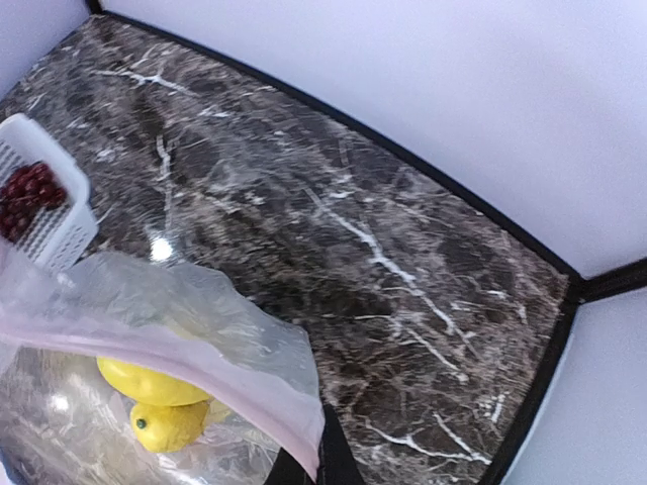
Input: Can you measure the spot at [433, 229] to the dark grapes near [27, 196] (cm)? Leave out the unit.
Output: 56.1
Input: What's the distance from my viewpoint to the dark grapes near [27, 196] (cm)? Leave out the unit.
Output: 36.1
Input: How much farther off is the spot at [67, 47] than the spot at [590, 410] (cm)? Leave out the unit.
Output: 21.7
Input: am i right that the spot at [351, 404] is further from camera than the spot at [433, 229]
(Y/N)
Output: N
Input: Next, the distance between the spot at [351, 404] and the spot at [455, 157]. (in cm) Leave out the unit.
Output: 35.1
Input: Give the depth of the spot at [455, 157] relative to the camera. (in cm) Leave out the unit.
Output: 44.5
